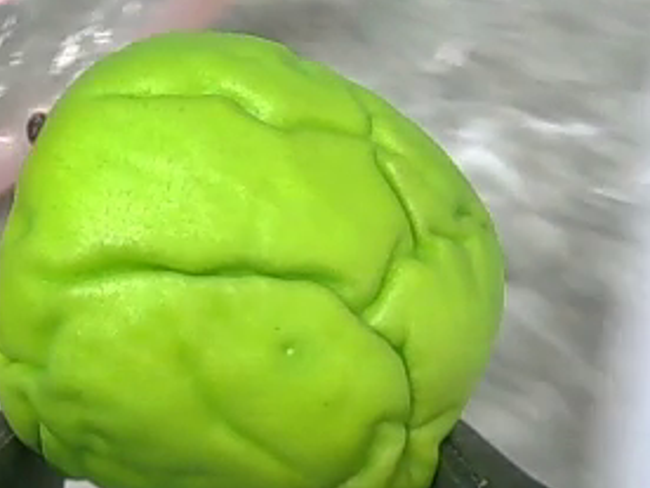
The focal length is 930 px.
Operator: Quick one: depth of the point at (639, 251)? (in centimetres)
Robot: Roughly 25.6cm from the viewpoint.
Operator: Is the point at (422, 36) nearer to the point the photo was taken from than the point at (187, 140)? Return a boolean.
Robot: False
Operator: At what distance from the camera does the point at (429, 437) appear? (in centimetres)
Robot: Maybe 11.8cm.
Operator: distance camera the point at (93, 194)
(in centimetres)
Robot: 10.4cm.
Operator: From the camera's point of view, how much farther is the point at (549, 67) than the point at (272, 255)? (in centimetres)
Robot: Roughly 16.4cm.
